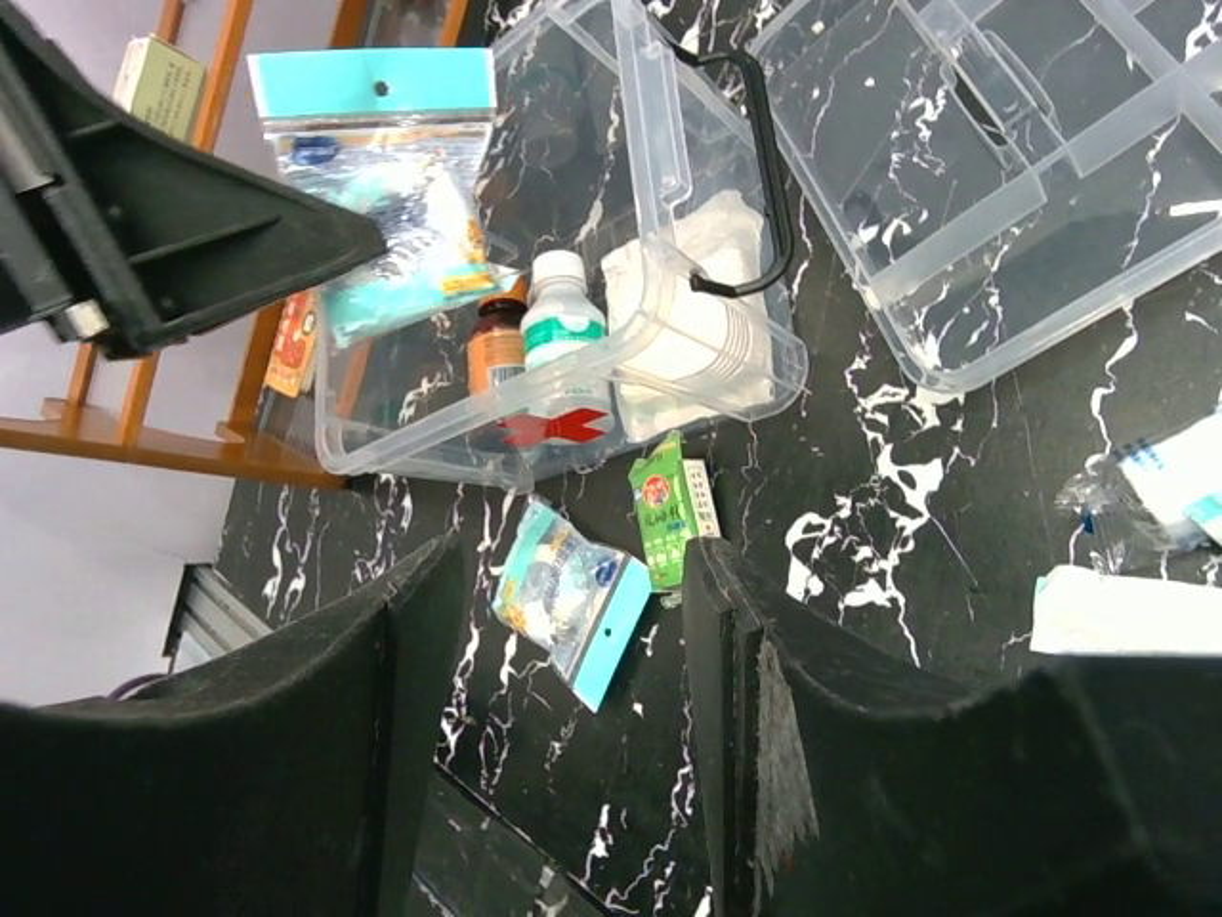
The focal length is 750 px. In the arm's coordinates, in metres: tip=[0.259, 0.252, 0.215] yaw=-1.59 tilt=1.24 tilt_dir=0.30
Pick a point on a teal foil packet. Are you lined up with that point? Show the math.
Teal foil packet: at (569, 593)
Spot straight below the gripper: (920, 596)
Offset right in the image ≈ -0.176 m
Offset up in the image ≈ 0.010 m
Image right, in the arm's axes = (cos(yaw), sin(yaw)) = (cos(-1.59), sin(-1.59)) = (-0.019, -1.000)
Image up, in the arm's axes = (-sin(yaw), cos(yaw)) = (1.000, -0.019)
Move = offset right · image right + offset up · image up = -0.176 · (-0.019, -1.000) + 0.010 · (1.000, -0.019) = (0.013, 0.176) m
Goal = tip + move = (0.259, 0.252) + (0.013, 0.176) = (0.272, 0.428) m
Length of the move = √(0.013² + 0.176²) = 0.176 m
Lined up (within 0.02 m)? 0.176 ≥ 0.02, so no
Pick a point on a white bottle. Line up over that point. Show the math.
White bottle: at (562, 323)
Spot straight below the gripper: (920, 596)
Offset right in the image ≈ -0.150 m
Offset up in the image ≈ 0.143 m
Image right, in the arm's axes = (cos(yaw), sin(yaw)) = (cos(-1.59), sin(-1.59)) = (-0.019, -1.000)
Image up, in the arm's axes = (-sin(yaw), cos(yaw)) = (1.000, -0.019)
Move = offset right · image right + offset up · image up = -0.150 · (-0.019, -1.000) + 0.143 · (1.000, -0.019) = (0.146, 0.147) m
Goal = tip + move = (0.259, 0.252) + (0.146, 0.147) = (0.405, 0.399) m
Length of the move = √(0.146² + 0.147²) = 0.207 m
Lined up before the move (within 0.02 m)? 0.207 ≥ 0.02, so no
